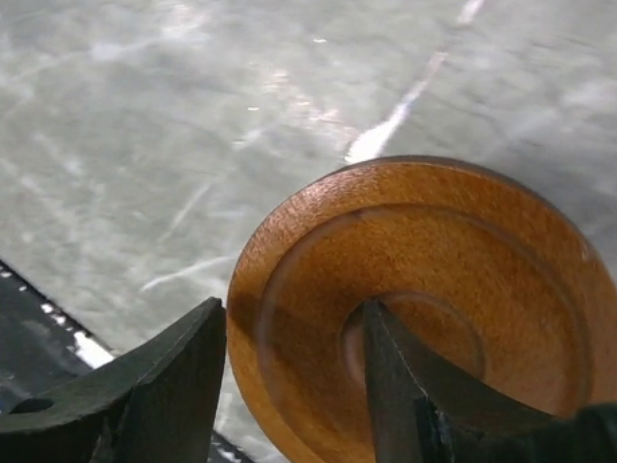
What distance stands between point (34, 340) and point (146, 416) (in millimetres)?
148

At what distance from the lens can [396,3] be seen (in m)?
0.128

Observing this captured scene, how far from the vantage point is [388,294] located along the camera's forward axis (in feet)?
0.460

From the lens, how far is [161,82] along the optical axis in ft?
0.510

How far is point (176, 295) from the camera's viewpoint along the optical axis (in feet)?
0.579

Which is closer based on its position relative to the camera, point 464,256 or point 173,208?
point 464,256

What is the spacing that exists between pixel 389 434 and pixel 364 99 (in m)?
0.083

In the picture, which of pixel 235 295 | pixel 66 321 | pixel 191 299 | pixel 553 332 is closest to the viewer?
pixel 553 332

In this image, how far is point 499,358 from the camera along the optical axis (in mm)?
135

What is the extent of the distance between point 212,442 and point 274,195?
97 millimetres

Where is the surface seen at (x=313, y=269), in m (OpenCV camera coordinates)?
(0.001, 0.010, 0.143)

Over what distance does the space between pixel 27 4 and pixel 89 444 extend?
15.2 cm

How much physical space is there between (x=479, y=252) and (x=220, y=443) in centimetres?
11.8

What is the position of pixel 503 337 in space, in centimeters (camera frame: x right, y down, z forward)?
(5.0, 2.7, 13.3)

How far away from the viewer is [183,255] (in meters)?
0.171

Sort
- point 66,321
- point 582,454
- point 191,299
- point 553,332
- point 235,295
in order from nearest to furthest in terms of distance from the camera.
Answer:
point 582,454 < point 553,332 < point 235,295 < point 191,299 < point 66,321

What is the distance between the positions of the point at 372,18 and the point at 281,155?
43 mm

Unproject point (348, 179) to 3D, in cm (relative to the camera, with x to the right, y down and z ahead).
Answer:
(1.0, -1.3, 13.2)

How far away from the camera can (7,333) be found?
0.680 feet

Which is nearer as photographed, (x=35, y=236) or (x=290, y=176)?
(x=290, y=176)

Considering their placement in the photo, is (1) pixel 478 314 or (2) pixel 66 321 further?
(2) pixel 66 321

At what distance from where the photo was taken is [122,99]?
0.530 feet

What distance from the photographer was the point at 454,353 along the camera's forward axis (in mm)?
139
